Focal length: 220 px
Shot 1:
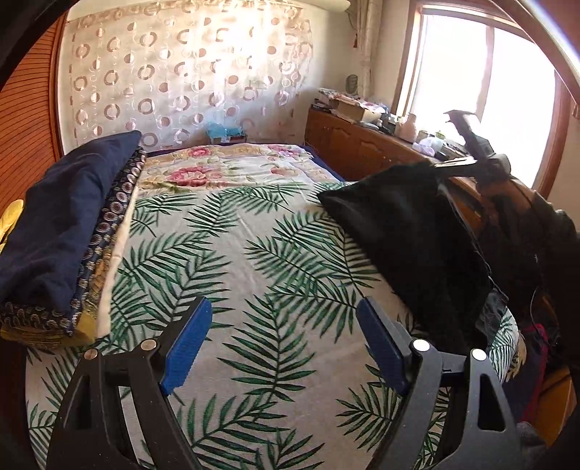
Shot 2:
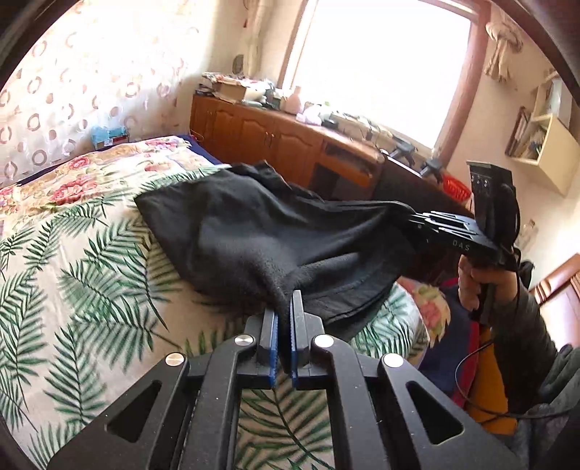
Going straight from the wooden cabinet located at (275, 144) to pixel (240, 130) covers 358 mm.
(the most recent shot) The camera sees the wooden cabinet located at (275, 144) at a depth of 1401 mm.
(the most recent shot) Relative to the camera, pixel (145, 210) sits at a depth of 272 mm.
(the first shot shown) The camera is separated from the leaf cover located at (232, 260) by 247 mm.
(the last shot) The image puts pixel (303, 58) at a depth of 1420 mm.
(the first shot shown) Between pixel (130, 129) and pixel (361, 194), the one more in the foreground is pixel (361, 194).
